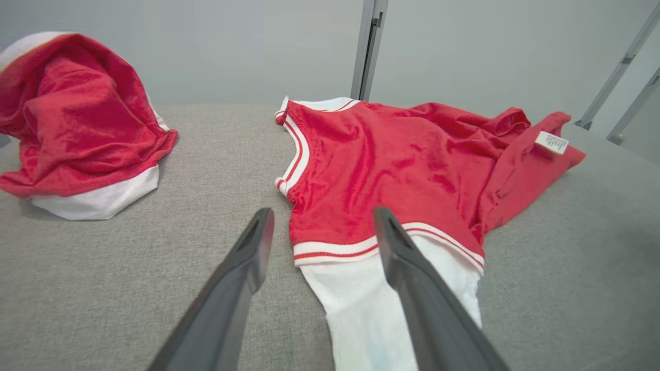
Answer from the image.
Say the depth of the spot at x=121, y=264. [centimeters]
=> 17.7 centimeters.
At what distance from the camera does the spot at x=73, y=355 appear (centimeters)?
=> 13.7 centimeters.
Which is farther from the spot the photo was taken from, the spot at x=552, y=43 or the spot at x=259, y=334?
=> The spot at x=552, y=43.
